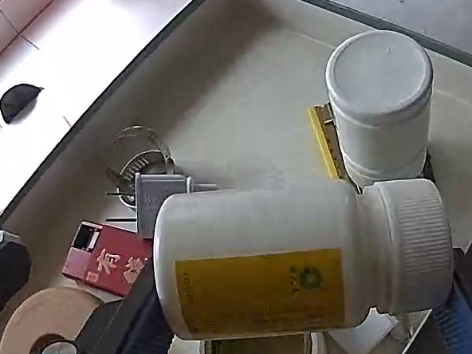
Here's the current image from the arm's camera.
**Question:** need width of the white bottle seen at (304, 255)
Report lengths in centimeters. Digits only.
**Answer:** 3.1

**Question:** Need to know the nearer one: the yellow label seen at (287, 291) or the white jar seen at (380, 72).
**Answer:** yellow label

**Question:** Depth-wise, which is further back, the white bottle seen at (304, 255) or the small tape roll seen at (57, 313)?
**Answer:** small tape roll

